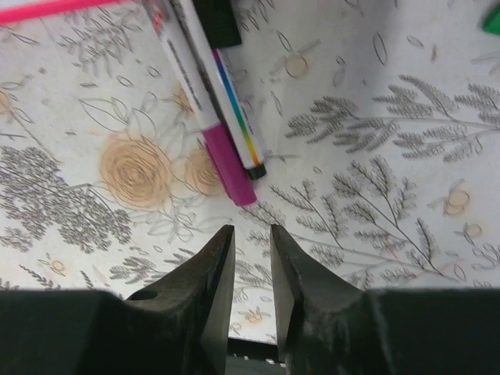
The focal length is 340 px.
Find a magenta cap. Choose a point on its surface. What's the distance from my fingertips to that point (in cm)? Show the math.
Where the fingertips would meet: at (252, 233), depth ≈ 14.9 cm
Magenta cap: at (237, 185), depth ≈ 16.3 cm
Forward = object depth - fingertip depth = 16.3 - 14.9 = 1.4 cm
Right of the fingertips ≈ -0.7 cm
Down from the fingertips ≈ -2.1 cm
Total distance = √(forward² + right² + down²) = √(1.4² + (-0.7)² + (-2.1)²) = 2.6 cm
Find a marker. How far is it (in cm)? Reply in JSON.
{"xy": [219, 144], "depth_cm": 15.5}
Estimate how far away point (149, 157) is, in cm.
17.3
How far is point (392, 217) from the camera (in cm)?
16.9
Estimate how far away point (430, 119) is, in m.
0.147
